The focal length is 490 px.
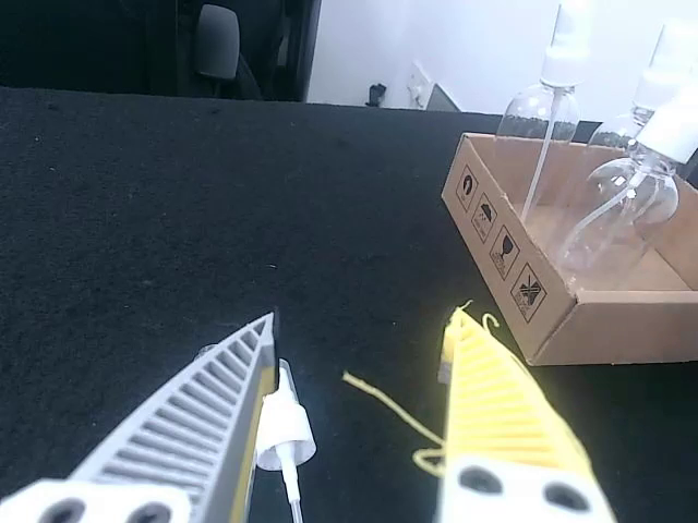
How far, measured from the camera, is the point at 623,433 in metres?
0.24

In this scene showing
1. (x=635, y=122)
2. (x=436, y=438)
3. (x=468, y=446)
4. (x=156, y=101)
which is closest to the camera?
(x=468, y=446)

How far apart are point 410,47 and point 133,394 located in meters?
1.61

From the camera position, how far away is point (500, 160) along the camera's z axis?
1.120 feet

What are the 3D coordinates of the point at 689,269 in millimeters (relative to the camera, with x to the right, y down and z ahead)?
(245, 10, 344)

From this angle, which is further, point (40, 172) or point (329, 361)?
point (40, 172)

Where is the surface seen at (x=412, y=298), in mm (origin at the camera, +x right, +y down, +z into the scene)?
(44, 25, 286)

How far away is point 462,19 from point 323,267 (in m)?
1.25

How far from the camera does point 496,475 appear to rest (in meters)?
0.08

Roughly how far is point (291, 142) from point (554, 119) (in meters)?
0.20

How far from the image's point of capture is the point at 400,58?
5.549 ft

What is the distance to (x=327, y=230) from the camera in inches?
12.63

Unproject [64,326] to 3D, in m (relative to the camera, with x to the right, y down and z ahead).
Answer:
(-0.128, 0.033, 0.234)

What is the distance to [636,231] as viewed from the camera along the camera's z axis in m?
0.29

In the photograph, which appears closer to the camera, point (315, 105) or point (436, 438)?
point (436, 438)

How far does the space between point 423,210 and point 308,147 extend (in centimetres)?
10.9

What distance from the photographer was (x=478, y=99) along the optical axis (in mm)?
1285

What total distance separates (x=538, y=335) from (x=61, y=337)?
0.760 feet

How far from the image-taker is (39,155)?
1.080 feet

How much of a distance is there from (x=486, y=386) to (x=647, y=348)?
0.693 ft

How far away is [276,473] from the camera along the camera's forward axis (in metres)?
0.20

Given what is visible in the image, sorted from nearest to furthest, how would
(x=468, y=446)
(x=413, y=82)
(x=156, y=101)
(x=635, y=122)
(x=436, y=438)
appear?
(x=468, y=446) → (x=436, y=438) → (x=635, y=122) → (x=156, y=101) → (x=413, y=82)

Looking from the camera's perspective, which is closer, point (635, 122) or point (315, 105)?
point (635, 122)
